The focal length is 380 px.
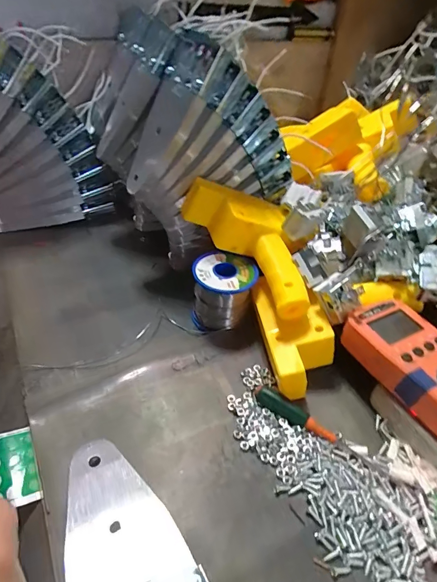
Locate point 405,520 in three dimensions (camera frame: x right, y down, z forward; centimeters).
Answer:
(13.1, 16.1, 26.9)

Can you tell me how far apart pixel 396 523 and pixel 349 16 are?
66.0 cm

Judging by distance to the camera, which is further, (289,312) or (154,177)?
(154,177)

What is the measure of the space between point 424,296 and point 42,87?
44.7cm

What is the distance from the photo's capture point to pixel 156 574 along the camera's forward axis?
0.230 meters

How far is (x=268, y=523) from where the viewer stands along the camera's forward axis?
0.891 feet

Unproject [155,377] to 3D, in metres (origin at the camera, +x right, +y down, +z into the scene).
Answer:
(-0.057, 0.078, 0.350)

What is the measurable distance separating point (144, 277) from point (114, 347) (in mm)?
113

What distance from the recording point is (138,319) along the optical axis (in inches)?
15.98

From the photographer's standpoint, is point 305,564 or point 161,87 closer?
point 305,564

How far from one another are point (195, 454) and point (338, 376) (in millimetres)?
153

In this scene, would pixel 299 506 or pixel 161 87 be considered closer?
pixel 299 506

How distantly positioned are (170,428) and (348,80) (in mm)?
647

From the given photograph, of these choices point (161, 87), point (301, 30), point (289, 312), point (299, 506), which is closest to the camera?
point (299, 506)

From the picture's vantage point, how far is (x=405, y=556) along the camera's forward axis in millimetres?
257

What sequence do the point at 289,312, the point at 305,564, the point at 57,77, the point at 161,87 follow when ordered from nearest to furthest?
the point at 305,564
the point at 289,312
the point at 161,87
the point at 57,77

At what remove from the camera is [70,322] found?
40.1cm

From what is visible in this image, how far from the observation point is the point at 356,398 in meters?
0.355

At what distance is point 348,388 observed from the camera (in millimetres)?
360

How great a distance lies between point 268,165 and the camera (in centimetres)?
42.5

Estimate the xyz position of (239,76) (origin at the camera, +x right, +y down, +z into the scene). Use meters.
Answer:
(0.019, -0.195, 0.349)

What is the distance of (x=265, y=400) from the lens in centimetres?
33.7
